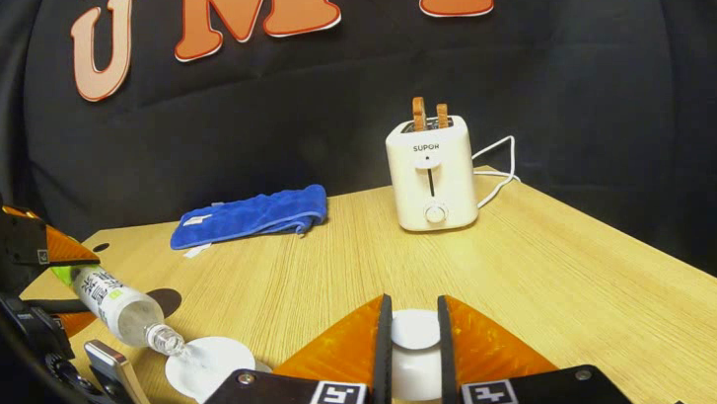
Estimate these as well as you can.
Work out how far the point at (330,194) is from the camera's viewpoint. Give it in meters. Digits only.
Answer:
0.738
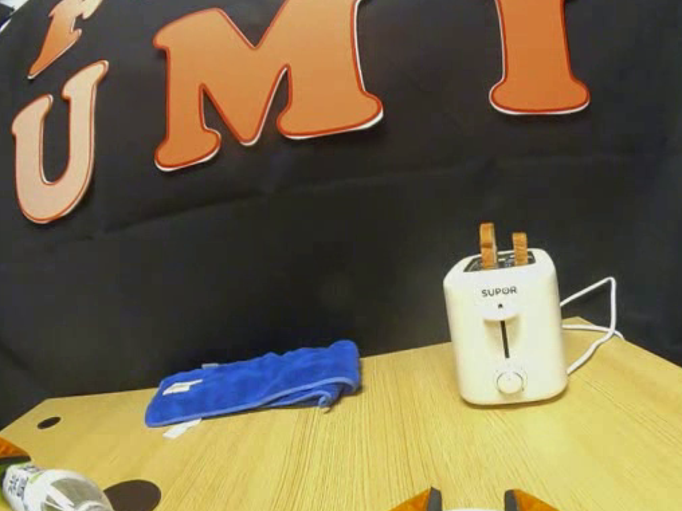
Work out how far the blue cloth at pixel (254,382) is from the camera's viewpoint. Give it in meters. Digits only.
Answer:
0.610
